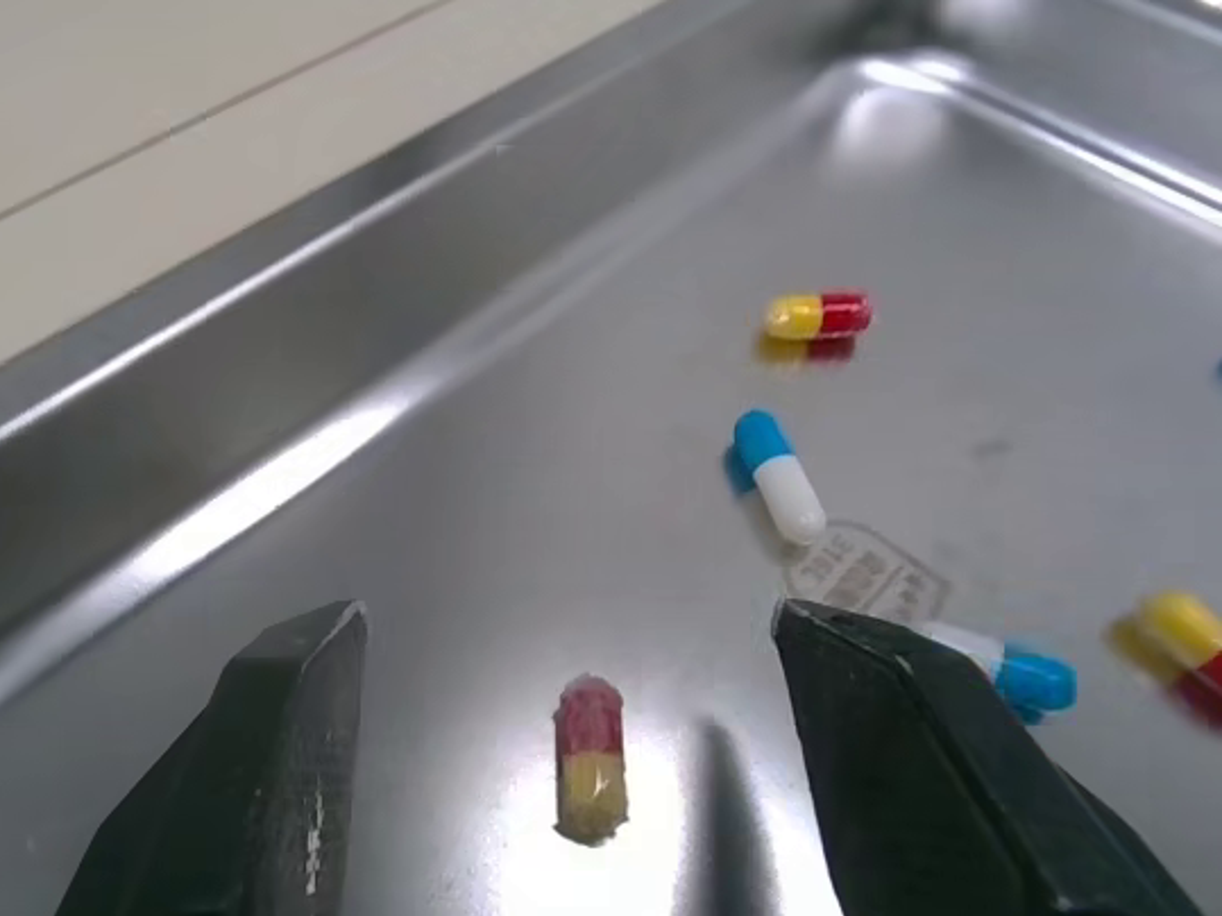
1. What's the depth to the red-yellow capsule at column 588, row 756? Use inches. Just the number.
4.4
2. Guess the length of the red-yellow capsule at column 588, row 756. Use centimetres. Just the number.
2.2
